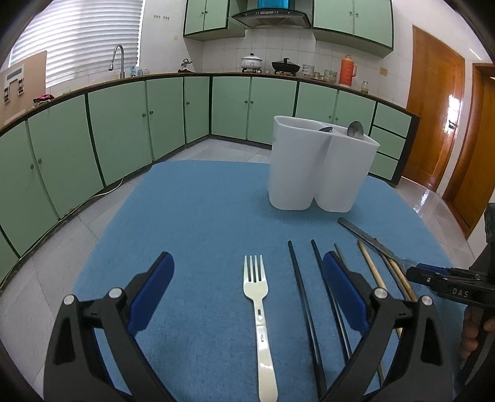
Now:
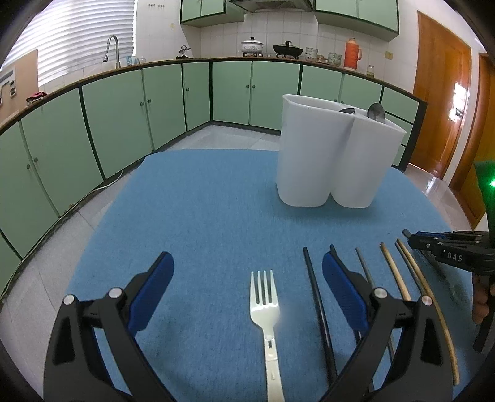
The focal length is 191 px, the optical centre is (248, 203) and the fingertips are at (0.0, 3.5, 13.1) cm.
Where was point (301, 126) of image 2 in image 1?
[287, 143]
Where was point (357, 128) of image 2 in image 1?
[334, 144]
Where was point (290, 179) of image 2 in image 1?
[278, 187]
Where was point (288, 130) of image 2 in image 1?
[277, 145]
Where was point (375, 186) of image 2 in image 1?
[353, 194]
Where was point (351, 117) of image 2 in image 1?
[328, 134]
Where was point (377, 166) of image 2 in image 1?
[354, 176]
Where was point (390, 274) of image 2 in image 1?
[366, 266]
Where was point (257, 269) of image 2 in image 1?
[249, 255]
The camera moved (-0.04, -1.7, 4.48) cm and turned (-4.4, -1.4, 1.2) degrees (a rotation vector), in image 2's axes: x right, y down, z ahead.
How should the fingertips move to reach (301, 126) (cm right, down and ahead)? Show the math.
Same point in image 1: (287, 143)
Lens distortion: too large to triangulate
Depth ~ 16.2 cm
Right of the camera ~ 4.9 cm
Down from the camera ~ -7.2 cm
From the fingertips = (right, down, depth) - fingertips = (4.9, -7.2, 16.2) - (0.0, 3.5, 13.1) = (4.9, -10.7, 3.1) cm
Is that point where the fingertips would close? no
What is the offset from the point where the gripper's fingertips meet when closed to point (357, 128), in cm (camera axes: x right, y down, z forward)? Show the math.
Same point in image 1: (334, 144)
Lens distortion: too large to triangulate
Depth ~ 15.6 cm
Right of the camera ~ 10.8 cm
Down from the camera ~ -7.5 cm
From the fingertips = (right, down, depth) - fingertips = (10.8, -7.5, 15.6) - (0.0, 3.5, 13.1) = (10.8, -11.0, 2.5) cm
Is that point where the fingertips would close? no
